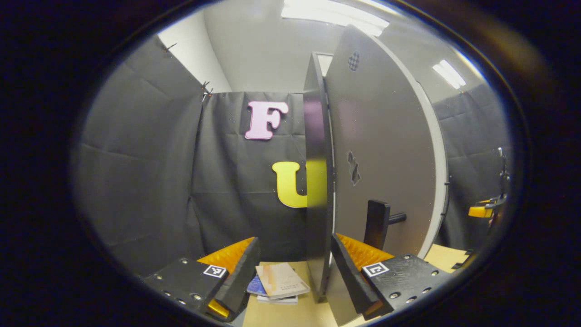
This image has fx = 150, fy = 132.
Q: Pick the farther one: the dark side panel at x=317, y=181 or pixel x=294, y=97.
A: pixel x=294, y=97
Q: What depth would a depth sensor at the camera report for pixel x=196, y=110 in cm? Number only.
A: 89.3
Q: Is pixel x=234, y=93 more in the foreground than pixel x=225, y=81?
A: Yes
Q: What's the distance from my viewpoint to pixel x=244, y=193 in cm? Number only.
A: 92.6
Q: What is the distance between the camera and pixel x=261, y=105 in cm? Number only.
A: 106.9
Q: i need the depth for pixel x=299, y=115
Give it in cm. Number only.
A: 112.9
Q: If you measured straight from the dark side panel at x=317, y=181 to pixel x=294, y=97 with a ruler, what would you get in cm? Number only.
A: 101.7
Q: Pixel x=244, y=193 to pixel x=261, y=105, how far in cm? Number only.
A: 77.8
